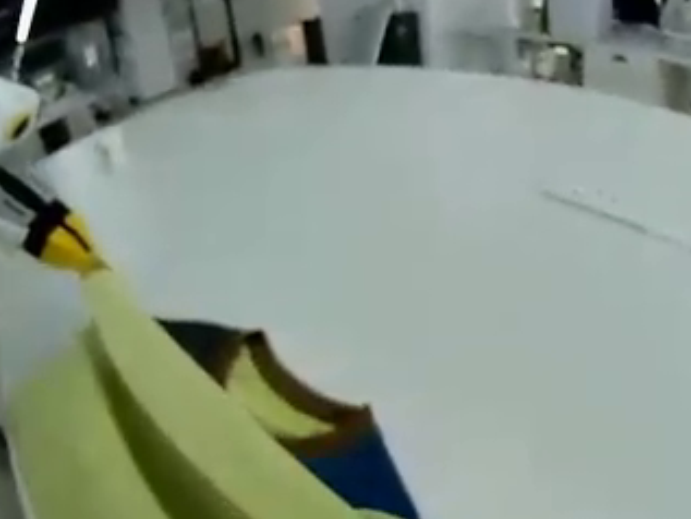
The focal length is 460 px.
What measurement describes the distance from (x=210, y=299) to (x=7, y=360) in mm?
254

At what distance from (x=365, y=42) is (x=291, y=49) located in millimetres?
3942

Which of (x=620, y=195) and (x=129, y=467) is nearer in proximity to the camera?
(x=129, y=467)

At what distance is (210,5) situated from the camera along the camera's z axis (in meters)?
5.014

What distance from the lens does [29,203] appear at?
1.045ft

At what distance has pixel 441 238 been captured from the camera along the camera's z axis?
0.429 metres

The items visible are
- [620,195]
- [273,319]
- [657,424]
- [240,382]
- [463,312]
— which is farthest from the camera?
[620,195]

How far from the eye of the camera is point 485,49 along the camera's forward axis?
2792 millimetres

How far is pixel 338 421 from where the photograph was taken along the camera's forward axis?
26.3 centimetres

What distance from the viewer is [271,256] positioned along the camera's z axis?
0.454 meters

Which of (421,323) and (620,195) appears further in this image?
(620,195)

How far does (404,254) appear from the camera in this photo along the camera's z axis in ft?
1.364

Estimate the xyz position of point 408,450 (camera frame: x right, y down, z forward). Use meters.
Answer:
(0.034, 0.105, 0.240)

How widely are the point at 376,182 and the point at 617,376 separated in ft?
1.255

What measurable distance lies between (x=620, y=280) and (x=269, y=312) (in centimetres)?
29.2

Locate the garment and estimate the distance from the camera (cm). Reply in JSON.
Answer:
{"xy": [162, 467], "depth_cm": 23.4}

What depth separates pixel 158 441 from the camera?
0.250 metres

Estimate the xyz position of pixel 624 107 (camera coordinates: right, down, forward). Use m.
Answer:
(0.559, -0.342, 0.804)

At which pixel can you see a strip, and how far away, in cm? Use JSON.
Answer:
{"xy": [655, 236], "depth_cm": 38.3}
